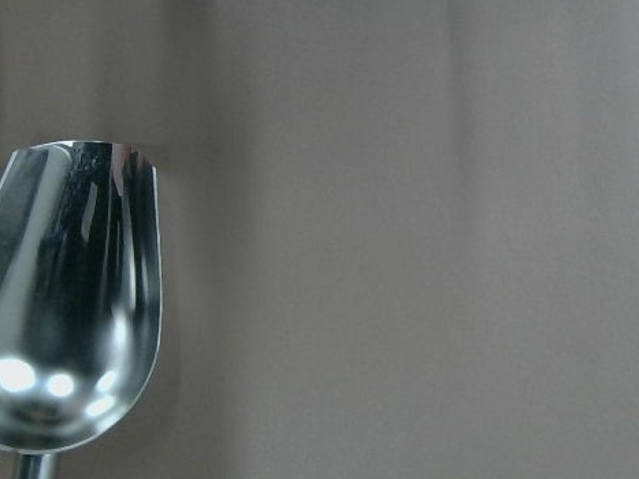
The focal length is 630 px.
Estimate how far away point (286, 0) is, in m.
0.340
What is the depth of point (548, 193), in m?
0.341
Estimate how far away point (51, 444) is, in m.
0.282
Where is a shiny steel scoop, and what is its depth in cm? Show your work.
Location: (56, 307)
Edge pixels: (5, 448), (126, 147)
Apparent span = √((126 − 5)² + (448 − 147)²) = 324 px
True span ≈ 14.6 cm
Distance = focal length × true span / apparent span = 630 × 14.6 / 324 = 28.4 cm
